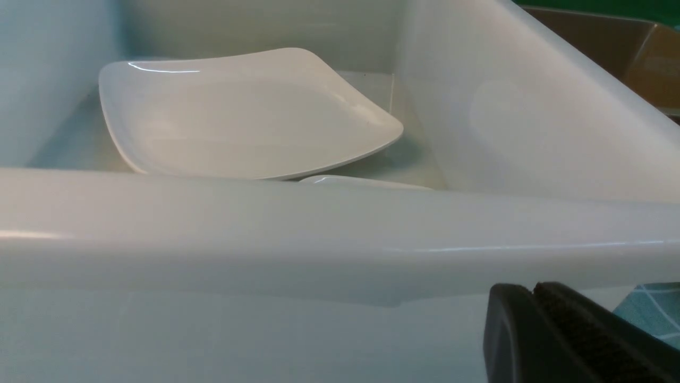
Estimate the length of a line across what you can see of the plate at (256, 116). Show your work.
Real size: about 24.8 cm
Opposite edges: (108, 128), (377, 106)
Size in pixels = sqrt((377 - 108)^2 + (128 - 106)^2) = 270 px
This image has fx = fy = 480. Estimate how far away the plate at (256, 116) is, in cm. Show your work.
Depth = focal length * real size / size in pixels = 480 * 24.8 / 270 = 44.1 cm
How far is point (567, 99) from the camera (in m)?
0.25
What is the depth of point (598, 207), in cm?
14.5
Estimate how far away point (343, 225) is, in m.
0.12
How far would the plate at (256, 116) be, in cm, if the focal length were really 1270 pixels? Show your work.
Depth = focal length * real size / size in pixels = 1270 * 24.8 / 270 = 116.7 cm
